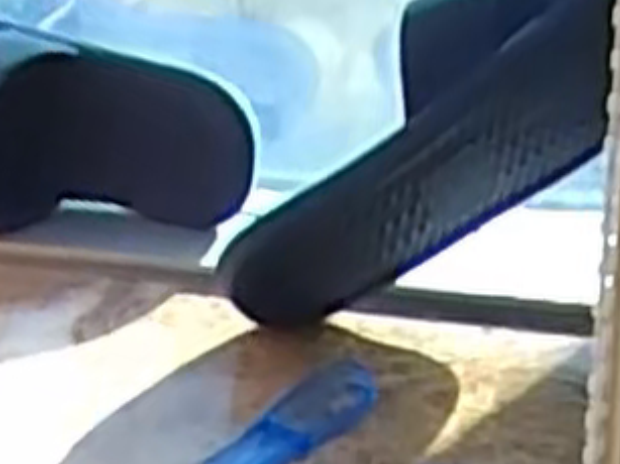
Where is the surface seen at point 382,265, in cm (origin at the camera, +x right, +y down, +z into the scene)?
(3.4, 1.6, 69.9)

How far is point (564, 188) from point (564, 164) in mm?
24

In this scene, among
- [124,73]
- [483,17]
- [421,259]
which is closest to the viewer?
[483,17]

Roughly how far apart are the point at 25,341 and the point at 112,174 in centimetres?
12.9

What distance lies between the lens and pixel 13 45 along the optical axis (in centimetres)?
79.3

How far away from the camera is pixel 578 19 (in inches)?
24.56

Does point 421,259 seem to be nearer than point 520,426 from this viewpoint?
No

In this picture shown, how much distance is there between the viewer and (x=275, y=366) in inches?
27.48

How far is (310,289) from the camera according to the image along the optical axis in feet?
2.304

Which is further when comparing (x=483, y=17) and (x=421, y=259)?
(x=421, y=259)

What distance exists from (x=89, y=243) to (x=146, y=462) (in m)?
0.181

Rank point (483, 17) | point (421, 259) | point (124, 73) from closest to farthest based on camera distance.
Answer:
point (483, 17) → point (421, 259) → point (124, 73)

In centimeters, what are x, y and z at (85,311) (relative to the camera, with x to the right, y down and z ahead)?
(-11.5, 4.1, 74.8)

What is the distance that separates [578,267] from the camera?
2.445 feet

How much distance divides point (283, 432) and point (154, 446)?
0.059 m

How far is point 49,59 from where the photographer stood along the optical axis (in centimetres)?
78.5

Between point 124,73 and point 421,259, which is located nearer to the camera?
point 421,259

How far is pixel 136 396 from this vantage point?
2.216 ft

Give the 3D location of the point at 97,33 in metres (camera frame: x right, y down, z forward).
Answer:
(-0.114, -0.107, 0.788)

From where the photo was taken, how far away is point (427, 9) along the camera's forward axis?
632 mm

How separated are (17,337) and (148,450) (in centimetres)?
11.7

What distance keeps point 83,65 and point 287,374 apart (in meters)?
0.207

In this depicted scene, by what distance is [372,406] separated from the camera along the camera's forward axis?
2.181 ft
